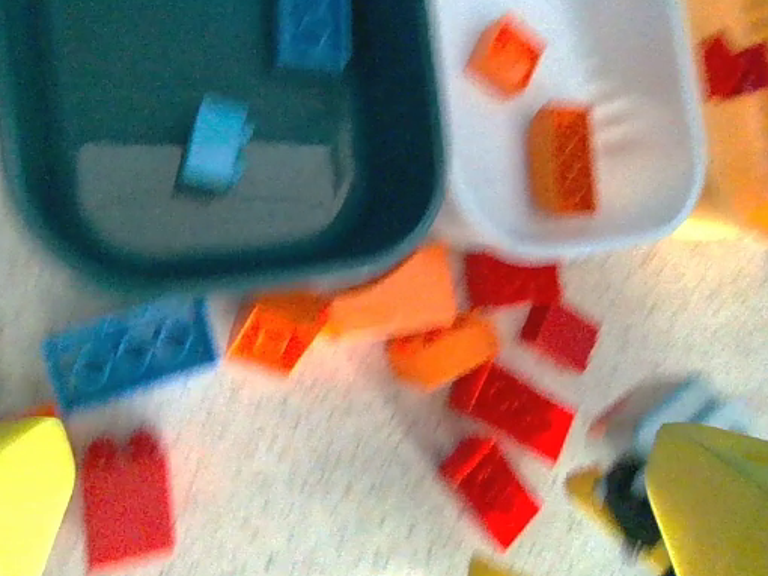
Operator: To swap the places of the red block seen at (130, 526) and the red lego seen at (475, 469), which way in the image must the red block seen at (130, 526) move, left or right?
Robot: right
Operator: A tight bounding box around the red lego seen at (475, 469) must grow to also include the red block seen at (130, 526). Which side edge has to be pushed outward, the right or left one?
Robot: left
